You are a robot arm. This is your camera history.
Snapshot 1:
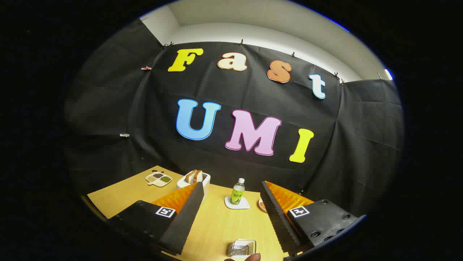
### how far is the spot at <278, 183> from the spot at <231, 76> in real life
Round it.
Roughly 109 cm

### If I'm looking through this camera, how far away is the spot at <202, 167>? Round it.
Roughly 90 cm

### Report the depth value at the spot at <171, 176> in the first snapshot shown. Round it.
Roughly 78 cm

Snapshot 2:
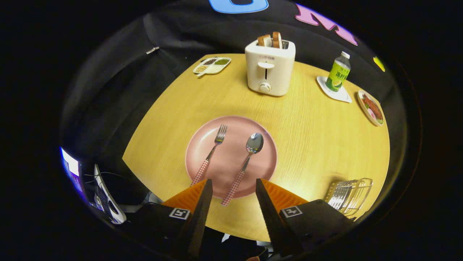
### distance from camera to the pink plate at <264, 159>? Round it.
Roughly 25 cm

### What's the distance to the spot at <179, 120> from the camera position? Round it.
Roughly 36 cm

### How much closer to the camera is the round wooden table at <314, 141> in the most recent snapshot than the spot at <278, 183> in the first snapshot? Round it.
63 cm

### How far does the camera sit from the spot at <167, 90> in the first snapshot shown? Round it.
Roughly 86 cm

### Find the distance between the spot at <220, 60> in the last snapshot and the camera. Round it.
Roughly 48 cm

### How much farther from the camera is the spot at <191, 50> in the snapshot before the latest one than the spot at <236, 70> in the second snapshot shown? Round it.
38 cm

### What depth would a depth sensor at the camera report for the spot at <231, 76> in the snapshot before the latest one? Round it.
Roughly 85 cm

